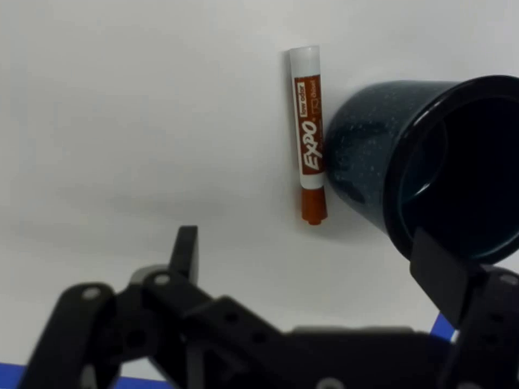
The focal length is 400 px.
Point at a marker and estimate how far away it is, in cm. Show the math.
Position in the image: (304, 55)
Edges: (303, 47), (318, 224)
Size in pixels = sqrt((318 - 303)^2 + (224 - 47)^2) = 178 px
True size: about 12.3 cm
Distance from the camera = focal length * true size / size in pixels = 400 * 12.3 / 178 = 27.6 cm
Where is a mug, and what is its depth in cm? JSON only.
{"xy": [448, 153], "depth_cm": 28.4}
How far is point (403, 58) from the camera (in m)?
0.275
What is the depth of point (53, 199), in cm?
27.0
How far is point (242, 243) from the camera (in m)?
0.303
